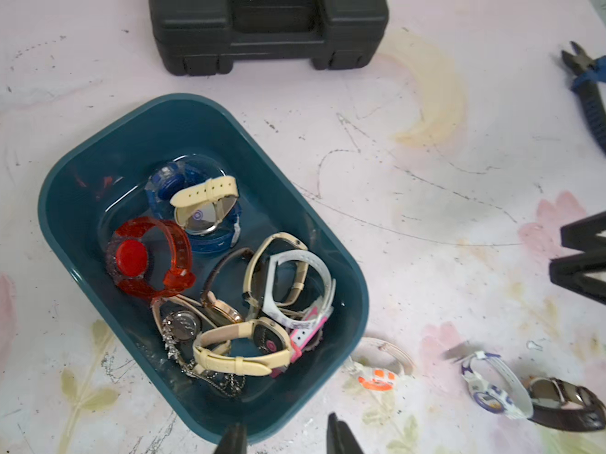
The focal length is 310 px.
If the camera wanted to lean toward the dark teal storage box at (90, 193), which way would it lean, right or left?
left
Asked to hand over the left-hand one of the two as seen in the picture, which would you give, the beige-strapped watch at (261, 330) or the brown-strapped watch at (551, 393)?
the beige-strapped watch
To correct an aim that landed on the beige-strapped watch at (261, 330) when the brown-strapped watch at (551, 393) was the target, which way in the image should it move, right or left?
right
